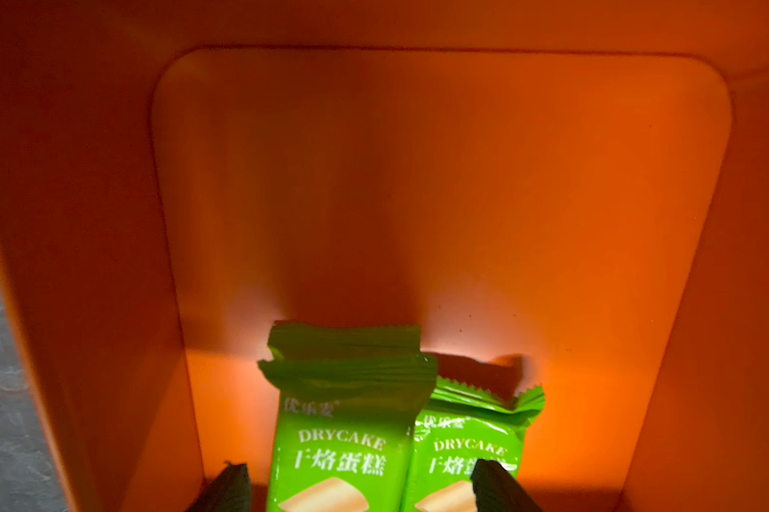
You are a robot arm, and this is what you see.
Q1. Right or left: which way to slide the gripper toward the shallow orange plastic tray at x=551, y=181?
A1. Right

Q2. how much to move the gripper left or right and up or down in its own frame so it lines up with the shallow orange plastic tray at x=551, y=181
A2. 2.5 inches right, 2.7 inches up

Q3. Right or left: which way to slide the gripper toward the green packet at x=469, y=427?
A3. Right

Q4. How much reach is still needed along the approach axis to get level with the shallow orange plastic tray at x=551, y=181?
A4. 2.0 inches

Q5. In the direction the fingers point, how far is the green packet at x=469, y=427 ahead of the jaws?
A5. 1.0 inches

